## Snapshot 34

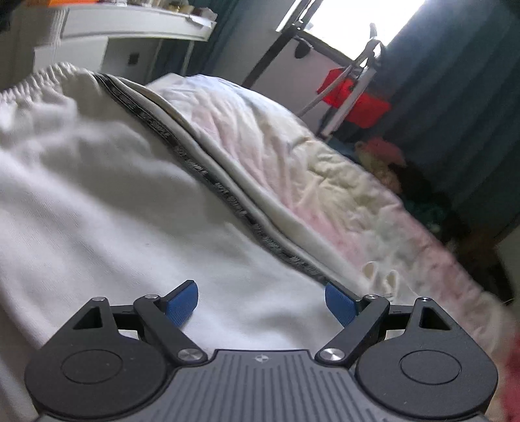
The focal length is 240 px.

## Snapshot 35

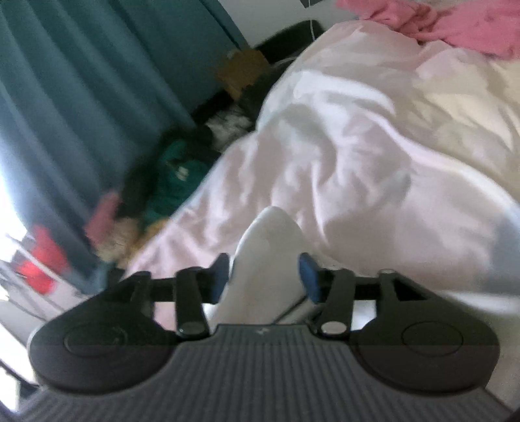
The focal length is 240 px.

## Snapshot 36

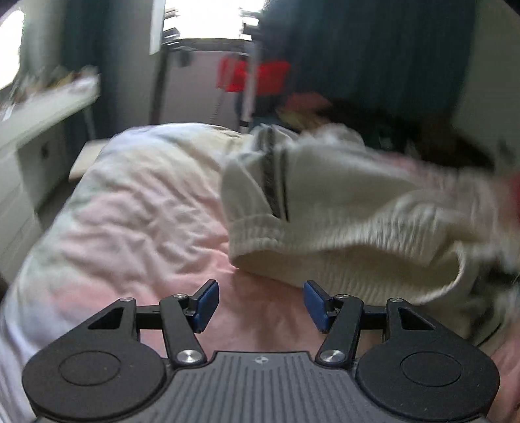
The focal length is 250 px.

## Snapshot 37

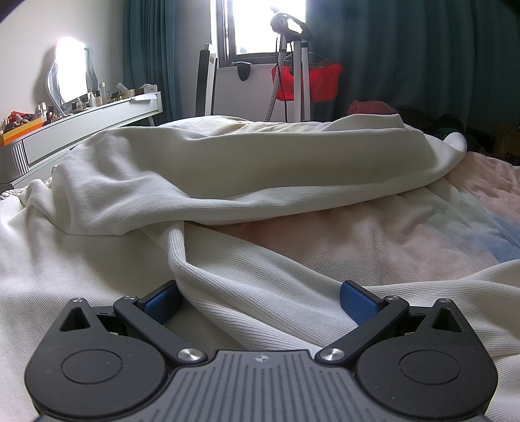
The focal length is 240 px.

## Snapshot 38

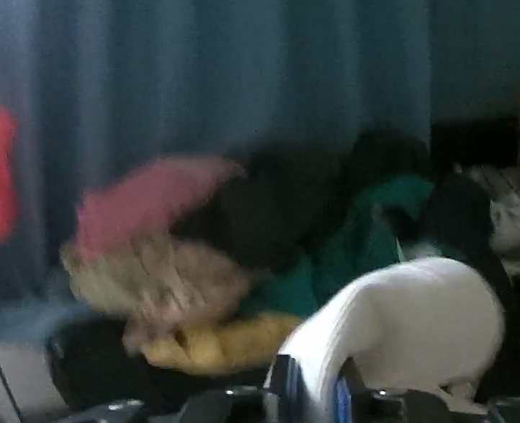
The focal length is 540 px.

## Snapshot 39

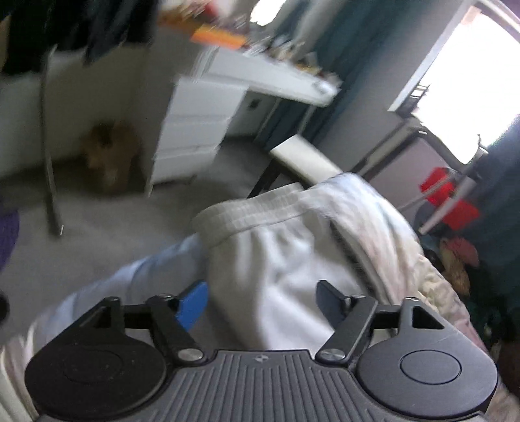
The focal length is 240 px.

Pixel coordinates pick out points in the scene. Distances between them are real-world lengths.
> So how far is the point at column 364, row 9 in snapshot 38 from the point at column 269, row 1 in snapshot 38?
Approx. 26.5 cm.
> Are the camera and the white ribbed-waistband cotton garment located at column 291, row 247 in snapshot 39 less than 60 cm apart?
Yes.
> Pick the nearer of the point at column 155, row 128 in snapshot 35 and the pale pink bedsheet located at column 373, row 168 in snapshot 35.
The pale pink bedsheet located at column 373, row 168 in snapshot 35.
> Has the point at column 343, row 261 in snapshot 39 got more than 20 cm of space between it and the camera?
Yes.
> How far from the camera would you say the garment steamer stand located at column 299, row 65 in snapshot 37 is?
Approx. 87.4 cm.
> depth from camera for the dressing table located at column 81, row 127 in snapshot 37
Approx. 87.6 cm.
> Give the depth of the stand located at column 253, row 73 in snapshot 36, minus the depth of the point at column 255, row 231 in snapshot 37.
80.6 cm.
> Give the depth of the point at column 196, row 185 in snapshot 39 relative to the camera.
Approx. 130.4 cm.
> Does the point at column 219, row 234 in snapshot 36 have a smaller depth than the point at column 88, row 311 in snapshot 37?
No.
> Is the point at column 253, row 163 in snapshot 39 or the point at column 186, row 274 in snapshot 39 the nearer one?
The point at column 186, row 274 in snapshot 39.
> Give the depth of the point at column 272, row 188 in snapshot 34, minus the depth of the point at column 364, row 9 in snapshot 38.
-90.5 cm.
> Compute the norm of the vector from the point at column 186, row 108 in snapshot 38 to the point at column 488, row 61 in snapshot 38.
Approx. 87.8 cm.
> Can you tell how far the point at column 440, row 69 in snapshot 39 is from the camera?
Approx. 102.8 cm.
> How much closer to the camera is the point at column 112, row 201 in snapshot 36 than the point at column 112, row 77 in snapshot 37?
98.4 cm.
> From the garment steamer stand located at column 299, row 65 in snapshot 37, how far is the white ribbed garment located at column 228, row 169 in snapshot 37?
Approx. 93.1 cm.
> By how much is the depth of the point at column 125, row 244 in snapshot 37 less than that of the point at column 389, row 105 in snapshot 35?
9.8 cm.
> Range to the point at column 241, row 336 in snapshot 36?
Approx. 21.1 cm.
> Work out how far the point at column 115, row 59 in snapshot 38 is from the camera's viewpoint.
Approx. 107.0 cm.
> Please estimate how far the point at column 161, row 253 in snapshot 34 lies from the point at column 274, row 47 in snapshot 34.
Approx. 88.2 cm.
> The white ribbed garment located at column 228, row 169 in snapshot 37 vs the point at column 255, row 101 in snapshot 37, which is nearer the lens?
The white ribbed garment located at column 228, row 169 in snapshot 37.
